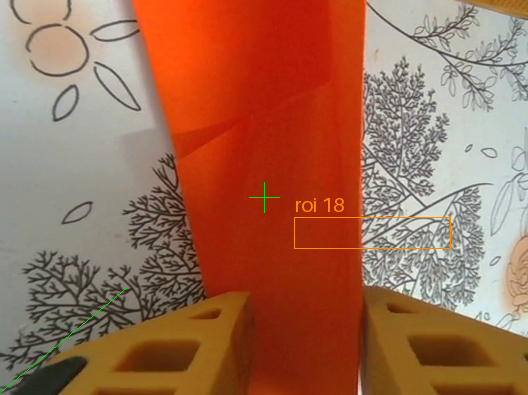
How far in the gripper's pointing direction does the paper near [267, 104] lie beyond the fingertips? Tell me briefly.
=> Approximately 1.4 cm.
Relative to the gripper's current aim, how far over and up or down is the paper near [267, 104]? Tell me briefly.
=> Move 0.7 cm left and 4.2 cm up.
